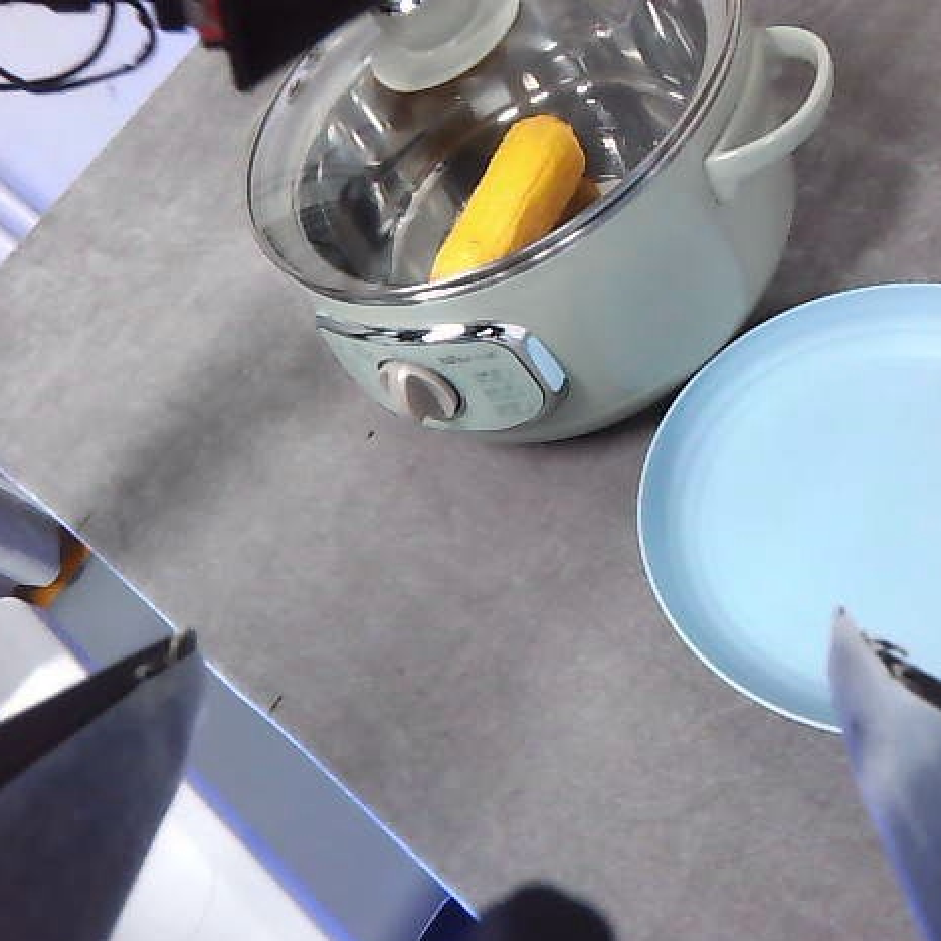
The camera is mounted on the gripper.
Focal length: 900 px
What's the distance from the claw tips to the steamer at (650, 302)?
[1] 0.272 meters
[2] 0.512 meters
[1]
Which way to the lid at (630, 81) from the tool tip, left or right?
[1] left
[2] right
[2]
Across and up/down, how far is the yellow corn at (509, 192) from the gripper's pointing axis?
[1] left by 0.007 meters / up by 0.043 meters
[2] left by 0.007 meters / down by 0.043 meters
[1]
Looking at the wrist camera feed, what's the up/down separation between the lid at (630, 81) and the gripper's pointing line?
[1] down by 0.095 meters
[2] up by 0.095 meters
[2]
